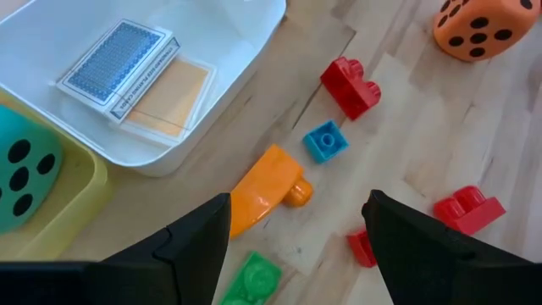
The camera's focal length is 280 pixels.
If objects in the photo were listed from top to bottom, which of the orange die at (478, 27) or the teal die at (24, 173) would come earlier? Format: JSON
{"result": "the orange die"}
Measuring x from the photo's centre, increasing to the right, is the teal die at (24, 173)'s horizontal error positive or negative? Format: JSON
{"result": "negative"}
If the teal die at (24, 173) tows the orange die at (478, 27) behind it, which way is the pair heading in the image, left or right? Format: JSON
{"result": "left"}
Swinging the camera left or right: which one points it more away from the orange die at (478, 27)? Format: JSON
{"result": "left"}
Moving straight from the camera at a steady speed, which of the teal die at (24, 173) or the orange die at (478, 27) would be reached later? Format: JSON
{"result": "the orange die"}
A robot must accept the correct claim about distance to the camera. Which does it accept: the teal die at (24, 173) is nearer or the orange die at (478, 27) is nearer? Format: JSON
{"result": "the teal die is nearer"}
